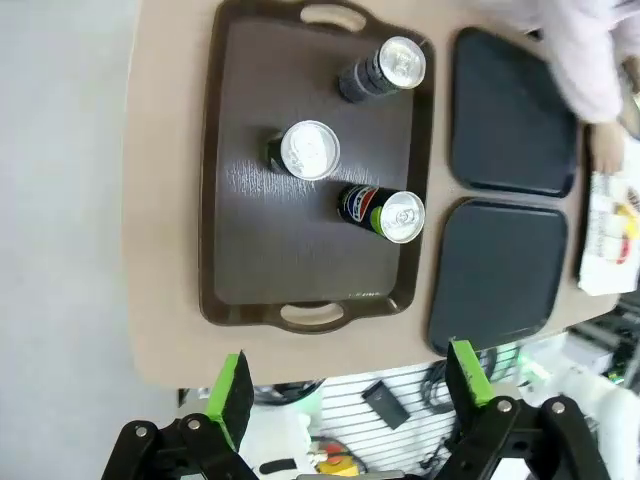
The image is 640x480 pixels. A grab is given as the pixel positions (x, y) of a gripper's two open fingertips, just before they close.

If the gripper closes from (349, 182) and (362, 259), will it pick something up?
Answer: No

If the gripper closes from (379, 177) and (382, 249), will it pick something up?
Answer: Yes

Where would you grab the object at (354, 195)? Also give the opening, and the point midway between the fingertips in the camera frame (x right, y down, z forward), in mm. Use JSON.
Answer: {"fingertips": [[377, 245], [397, 179]], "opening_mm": 72, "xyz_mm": [70, -34, 372]}

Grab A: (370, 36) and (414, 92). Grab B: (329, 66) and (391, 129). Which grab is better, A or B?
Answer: A

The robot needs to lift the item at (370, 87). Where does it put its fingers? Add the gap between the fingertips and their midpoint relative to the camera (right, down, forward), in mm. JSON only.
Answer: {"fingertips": [[373, 36], [403, 100]], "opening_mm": 74, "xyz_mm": [71, -182, 339]}

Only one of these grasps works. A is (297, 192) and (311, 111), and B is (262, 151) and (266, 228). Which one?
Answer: A

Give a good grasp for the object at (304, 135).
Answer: [[297, 113], [303, 189]]

